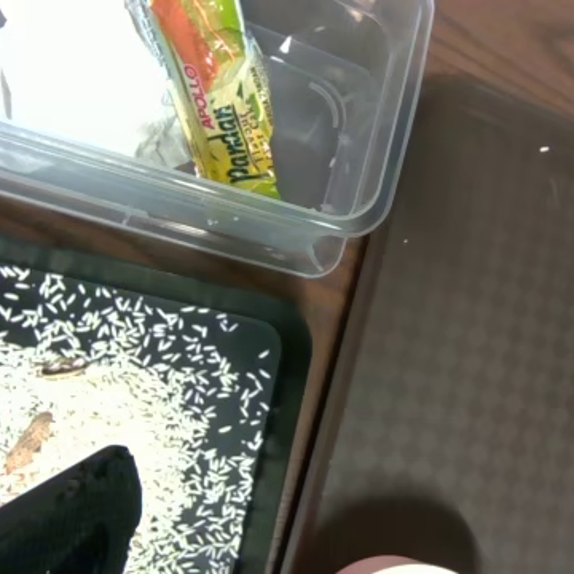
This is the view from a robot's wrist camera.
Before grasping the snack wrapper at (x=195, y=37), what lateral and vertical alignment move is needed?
8.3 cm to the left, 7.1 cm up
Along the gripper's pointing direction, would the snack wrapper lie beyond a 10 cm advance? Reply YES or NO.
YES
